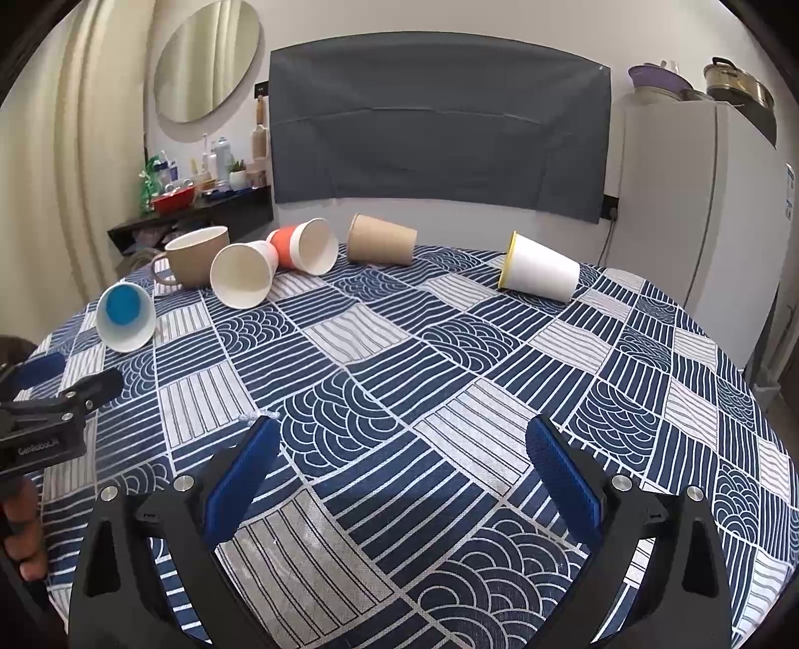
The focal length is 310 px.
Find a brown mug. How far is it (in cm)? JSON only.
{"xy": [190, 253], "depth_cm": 32.8}
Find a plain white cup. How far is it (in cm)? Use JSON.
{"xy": [242, 269], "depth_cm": 31.1}
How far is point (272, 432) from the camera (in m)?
0.106
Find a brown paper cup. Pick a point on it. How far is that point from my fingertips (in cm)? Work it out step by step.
Where the fingertips would meet: pixel (400, 417), depth ≈ 12.9 cm
Brown paper cup: pixel (375, 242), depth ≈ 39.6 cm
Forward = object depth - fingertip depth = 39.6 - 12.9 = 26.7 cm
Right of the fingertips ≈ -3.1 cm
Down from the fingertips ≈ -15.7 cm
Distance = √(forward² + right² + down²) = √(26.7² + (-3.1)² + (-15.7)²) = 31.1 cm
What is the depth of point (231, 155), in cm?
89.7
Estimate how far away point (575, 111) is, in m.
0.684
